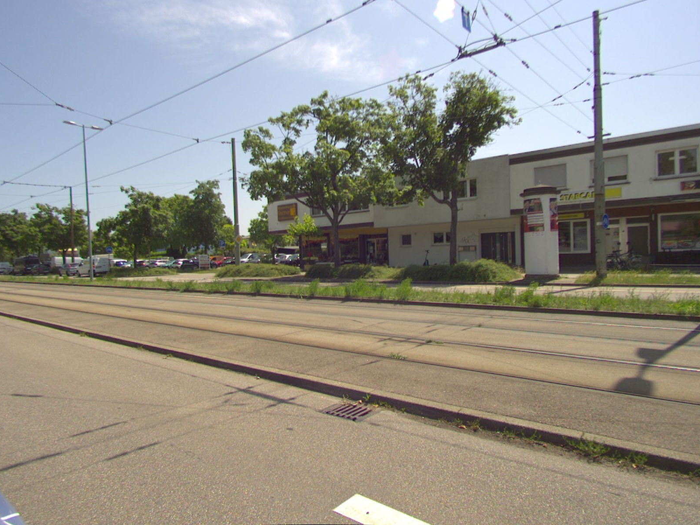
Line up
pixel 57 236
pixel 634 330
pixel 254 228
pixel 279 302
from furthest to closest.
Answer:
pixel 254 228, pixel 57 236, pixel 279 302, pixel 634 330

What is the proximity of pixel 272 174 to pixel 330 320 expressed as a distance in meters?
17.0

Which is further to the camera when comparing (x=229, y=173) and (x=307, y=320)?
(x=229, y=173)

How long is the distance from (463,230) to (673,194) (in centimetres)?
1183

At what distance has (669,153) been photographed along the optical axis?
2306 cm

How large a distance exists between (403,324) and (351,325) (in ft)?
3.50

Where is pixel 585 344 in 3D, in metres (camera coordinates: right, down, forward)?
(3.56, 1.21, 6.89)

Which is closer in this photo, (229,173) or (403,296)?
(403,296)

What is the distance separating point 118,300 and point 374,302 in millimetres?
10655

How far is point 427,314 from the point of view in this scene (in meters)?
10.5

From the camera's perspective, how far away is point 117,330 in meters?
9.52

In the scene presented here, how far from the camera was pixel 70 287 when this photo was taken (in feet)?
87.5

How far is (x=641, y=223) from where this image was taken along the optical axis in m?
26.1

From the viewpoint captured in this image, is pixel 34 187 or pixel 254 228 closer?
pixel 34 187

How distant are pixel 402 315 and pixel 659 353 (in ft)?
17.2

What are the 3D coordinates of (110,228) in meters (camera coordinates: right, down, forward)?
(-25.57, -3.55, 44.96)

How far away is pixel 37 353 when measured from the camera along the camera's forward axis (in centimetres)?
741

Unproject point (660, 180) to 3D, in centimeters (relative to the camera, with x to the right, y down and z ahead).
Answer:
(1564, -404, 2318)

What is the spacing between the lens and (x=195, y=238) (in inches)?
1841

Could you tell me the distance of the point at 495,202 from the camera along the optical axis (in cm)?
2800

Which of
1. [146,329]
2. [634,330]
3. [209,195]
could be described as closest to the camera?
[634,330]

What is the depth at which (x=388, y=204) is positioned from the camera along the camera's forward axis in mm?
28374

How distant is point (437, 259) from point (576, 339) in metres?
25.7
